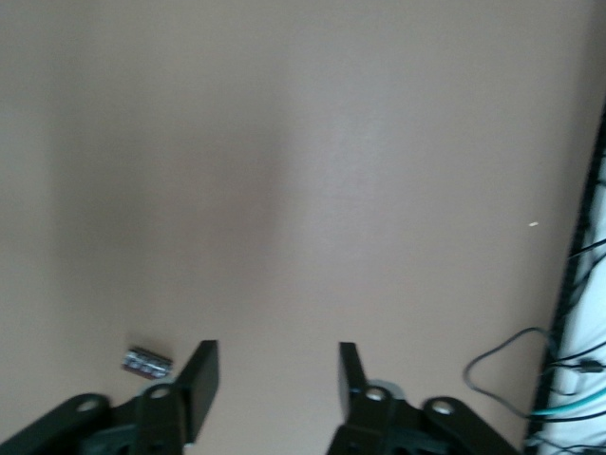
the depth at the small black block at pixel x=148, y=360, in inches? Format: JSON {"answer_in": 20}
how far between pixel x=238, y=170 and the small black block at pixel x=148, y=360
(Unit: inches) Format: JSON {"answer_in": 11}
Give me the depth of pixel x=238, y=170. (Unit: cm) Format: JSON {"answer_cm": 48}
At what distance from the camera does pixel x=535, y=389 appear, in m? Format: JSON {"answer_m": 0.53}
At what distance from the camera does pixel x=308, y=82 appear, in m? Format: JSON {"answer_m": 0.46}
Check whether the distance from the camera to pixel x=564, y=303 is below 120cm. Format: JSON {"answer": true}
